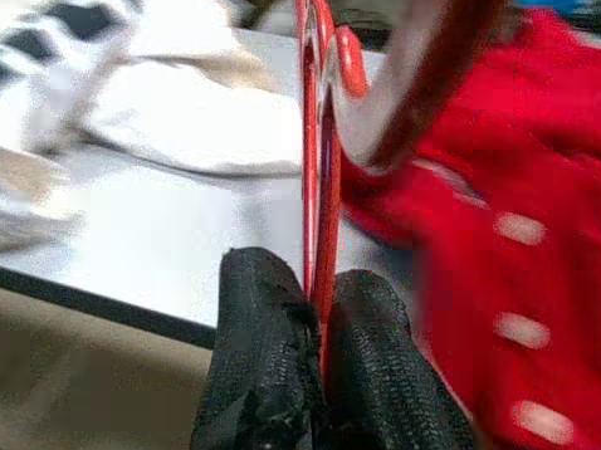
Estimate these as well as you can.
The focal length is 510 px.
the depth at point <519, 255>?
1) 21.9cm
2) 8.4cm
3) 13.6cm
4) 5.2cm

1

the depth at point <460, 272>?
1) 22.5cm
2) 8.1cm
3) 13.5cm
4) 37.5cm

1

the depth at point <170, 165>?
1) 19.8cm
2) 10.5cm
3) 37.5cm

3

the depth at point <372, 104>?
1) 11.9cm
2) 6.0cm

2

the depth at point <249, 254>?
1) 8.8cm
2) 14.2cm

1

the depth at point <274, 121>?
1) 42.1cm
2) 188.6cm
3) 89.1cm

1

